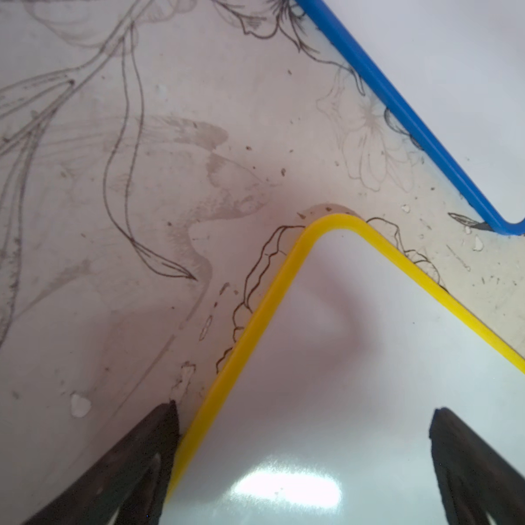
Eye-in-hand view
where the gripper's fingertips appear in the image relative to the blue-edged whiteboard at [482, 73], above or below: below
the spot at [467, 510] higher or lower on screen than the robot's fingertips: lower
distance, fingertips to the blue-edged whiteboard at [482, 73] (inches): 7
